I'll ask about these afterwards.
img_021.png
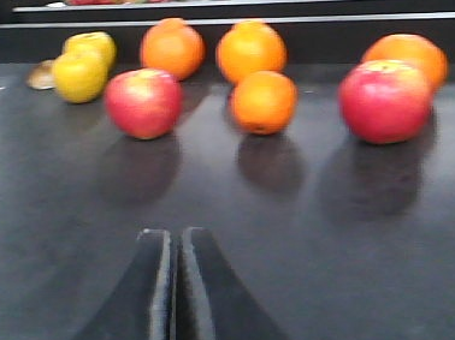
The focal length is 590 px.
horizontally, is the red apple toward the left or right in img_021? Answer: Left.
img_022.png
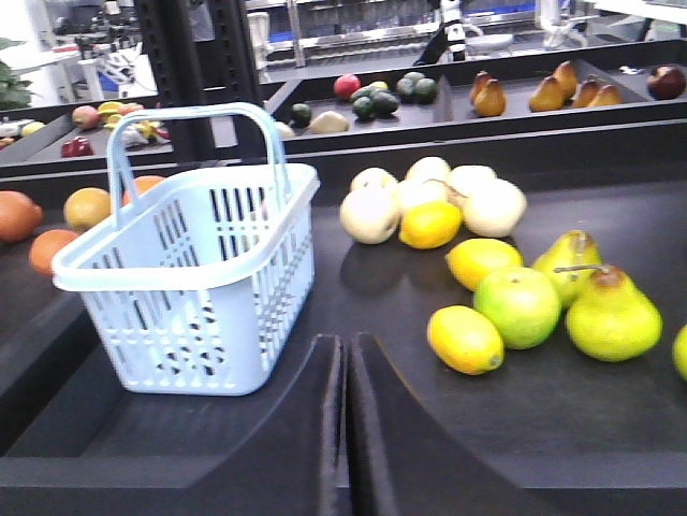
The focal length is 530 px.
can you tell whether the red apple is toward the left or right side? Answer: Left.
